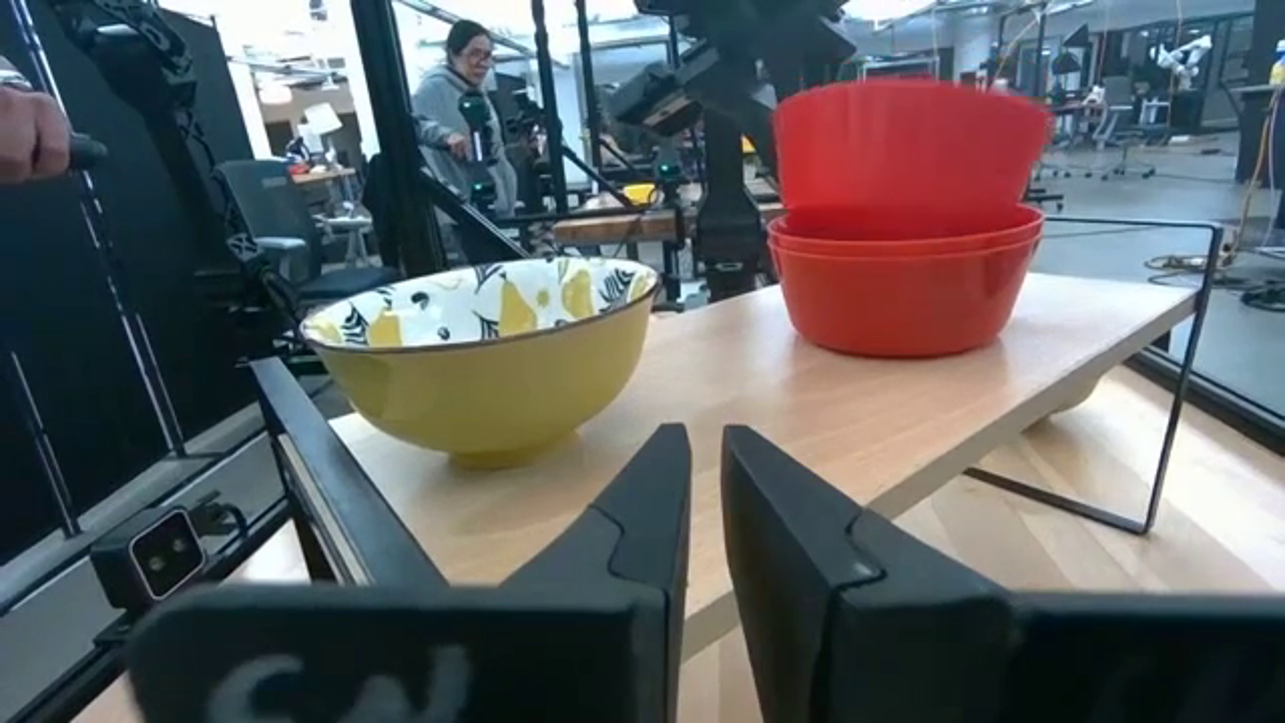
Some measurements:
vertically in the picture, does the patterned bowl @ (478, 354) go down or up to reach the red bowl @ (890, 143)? up
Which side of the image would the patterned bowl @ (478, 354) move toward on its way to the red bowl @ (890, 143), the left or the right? right
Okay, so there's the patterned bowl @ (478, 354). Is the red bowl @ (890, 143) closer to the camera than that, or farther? farther
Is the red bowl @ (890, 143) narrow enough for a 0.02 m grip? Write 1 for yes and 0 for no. 0
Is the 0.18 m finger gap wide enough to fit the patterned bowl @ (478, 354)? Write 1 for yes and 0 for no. 1
